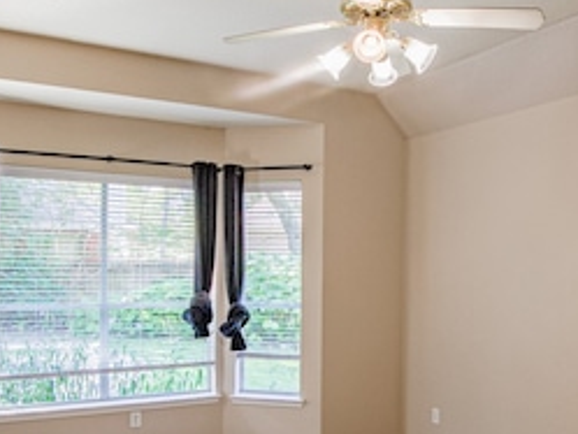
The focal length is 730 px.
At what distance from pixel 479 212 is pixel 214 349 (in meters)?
2.29

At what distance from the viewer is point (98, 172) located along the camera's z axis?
17.6 feet

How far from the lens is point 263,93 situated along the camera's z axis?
5.28m

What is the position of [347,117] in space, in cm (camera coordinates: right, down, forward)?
(45, -73, 561)

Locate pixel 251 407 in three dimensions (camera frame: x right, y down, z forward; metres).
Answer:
(-0.28, 1.50, 5.59)

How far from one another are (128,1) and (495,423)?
3.47 m

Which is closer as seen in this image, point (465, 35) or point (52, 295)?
point (465, 35)

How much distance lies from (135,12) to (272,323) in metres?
2.56

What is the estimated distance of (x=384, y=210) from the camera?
5758 millimetres

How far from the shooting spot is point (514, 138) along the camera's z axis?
485 cm

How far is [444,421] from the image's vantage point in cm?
528

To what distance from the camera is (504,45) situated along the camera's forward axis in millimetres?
4380

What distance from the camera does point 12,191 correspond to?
16.7ft

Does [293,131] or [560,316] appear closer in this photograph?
[560,316]

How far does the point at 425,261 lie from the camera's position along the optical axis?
559cm

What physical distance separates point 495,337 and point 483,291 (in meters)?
0.34

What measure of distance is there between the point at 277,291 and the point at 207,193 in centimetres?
91

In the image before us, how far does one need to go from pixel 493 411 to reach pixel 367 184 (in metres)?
1.98

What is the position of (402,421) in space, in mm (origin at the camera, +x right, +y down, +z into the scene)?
(928, 1663, 5703)

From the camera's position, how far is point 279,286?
5663 millimetres

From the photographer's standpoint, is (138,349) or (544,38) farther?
(138,349)
